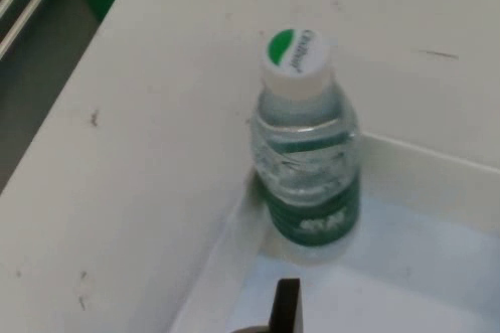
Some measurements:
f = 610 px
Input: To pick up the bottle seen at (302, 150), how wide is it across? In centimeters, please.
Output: About 5.7 centimeters across.
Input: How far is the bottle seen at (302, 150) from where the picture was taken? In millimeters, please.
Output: It's 303 millimeters away.
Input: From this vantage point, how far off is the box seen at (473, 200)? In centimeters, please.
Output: The camera is 39.1 centimeters from the box seen at (473, 200).
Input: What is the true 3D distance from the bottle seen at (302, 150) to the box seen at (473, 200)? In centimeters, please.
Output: ~14.1 centimeters
